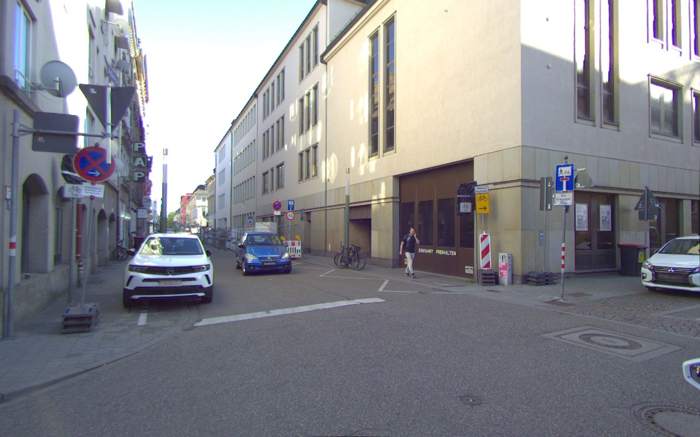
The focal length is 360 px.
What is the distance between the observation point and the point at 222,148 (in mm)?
60447

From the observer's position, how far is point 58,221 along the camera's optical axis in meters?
9.32

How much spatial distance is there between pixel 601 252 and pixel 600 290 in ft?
12.7

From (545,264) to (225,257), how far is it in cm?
1633

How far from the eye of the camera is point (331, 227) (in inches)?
868

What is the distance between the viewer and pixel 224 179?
5775 centimetres

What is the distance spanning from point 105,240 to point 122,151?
6.52 meters

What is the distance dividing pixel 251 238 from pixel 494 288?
962cm

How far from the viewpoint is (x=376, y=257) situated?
1757cm

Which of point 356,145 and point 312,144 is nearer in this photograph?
point 356,145

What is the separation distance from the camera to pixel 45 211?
24.9ft

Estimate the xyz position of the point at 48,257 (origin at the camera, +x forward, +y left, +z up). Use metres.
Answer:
(7.76, 6.58, -0.76)

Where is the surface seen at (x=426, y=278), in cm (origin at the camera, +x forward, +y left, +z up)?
(1158, -236, -179)

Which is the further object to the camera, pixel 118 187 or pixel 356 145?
pixel 118 187

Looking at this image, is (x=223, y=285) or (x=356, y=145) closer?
(x=223, y=285)

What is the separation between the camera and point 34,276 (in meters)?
6.71

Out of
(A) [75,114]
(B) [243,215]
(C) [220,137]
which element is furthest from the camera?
(C) [220,137]

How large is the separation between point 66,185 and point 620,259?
53.2ft

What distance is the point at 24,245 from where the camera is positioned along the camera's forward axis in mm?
7355

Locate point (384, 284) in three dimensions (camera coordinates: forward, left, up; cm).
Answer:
(1033, -91, -175)

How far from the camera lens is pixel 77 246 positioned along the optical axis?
11.3 meters

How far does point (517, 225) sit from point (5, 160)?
1149cm

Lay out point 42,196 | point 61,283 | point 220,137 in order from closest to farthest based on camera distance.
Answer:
point 42,196 → point 61,283 → point 220,137
